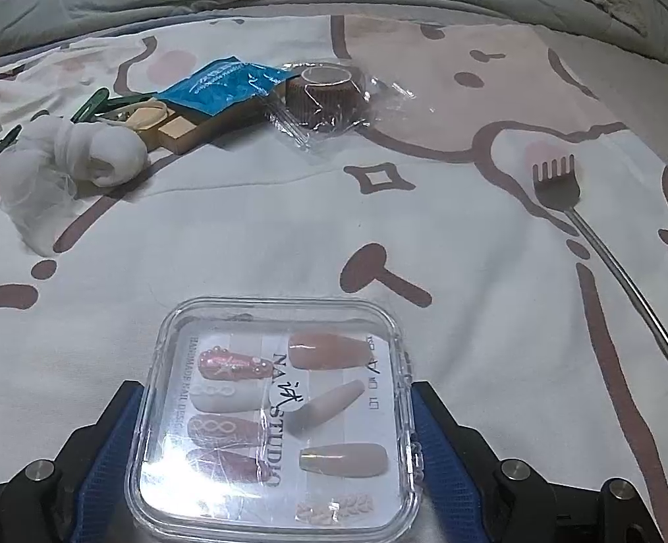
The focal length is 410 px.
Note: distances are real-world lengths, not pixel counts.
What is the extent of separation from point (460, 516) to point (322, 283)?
0.289ft

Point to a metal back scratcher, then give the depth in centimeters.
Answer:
[623,277], 14.7 centimeters

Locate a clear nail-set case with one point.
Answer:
(280, 422)

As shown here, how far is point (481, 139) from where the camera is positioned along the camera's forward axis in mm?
216

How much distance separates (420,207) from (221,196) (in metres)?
0.09

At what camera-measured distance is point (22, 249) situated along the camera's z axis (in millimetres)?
143

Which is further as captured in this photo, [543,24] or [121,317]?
[543,24]

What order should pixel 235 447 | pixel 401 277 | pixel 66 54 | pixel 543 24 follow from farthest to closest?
pixel 543 24
pixel 66 54
pixel 401 277
pixel 235 447

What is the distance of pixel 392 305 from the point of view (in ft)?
0.44

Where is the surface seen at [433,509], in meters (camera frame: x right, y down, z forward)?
(0.027, 0.059, 0.087)

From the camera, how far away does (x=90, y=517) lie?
0.192 feet

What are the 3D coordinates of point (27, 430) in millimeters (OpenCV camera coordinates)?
(-92, 49, 91)

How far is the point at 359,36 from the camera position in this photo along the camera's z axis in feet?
1.00

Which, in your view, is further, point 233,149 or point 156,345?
point 233,149

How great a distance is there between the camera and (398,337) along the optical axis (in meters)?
0.12

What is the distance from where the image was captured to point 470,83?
0.28 metres

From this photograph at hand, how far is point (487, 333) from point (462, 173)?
0.09 meters

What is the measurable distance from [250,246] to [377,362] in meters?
0.07

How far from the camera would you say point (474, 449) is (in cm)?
8.1
